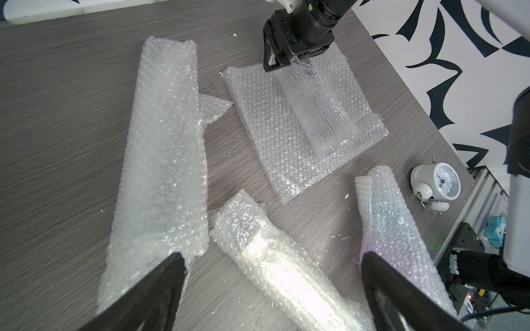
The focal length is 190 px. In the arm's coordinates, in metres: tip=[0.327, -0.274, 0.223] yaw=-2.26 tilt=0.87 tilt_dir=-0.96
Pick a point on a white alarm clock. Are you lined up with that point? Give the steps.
White alarm clock: pixel (435, 181)
Going straight down, the gripper lands at: (233, 245)
Error right in the picture ≈ 0.398 m
Error up in the picture ≈ 0.104 m
Picture right, in the arm's axes = (cos(yaw), sin(yaw)) = (cos(-2.26), sin(-2.26)) = (-0.636, -0.772)
Picture up, in the arm's axes = (-sin(yaw), cos(yaw)) = (0.772, -0.636)
Move = error right · picture right + error up · picture up = 0.398 · (-0.636, -0.772) + 0.104 · (0.772, -0.636) = (-0.173, -0.373) m
New position = tip + move = (0.327, -0.274) + (-0.173, -0.373) = (0.154, -0.647) m
Length of the move = √((-0.173)² + (-0.373)²) = 0.411 m
Lined up (within 0.02 m)? 0.411 ≥ 0.02, so no
